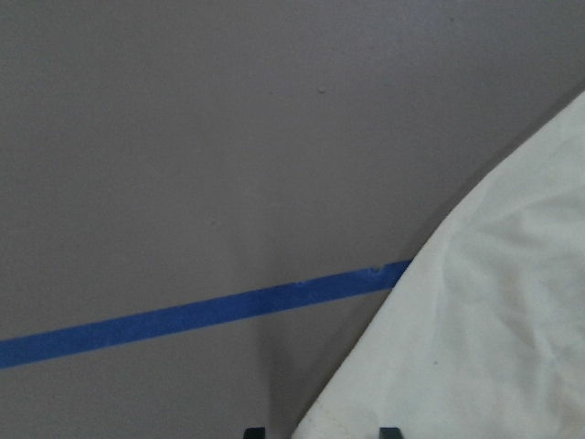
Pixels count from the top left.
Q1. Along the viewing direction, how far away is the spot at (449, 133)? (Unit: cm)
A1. 18.3

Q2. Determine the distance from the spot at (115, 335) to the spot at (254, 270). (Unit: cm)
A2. 5.7

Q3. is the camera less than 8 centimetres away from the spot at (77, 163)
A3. no

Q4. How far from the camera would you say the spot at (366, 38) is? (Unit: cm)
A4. 18.2

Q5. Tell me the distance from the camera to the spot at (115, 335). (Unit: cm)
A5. 16.0

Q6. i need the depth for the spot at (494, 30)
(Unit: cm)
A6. 19.0

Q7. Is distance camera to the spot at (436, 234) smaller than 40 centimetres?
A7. yes

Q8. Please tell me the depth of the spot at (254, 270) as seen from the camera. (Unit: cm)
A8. 16.9

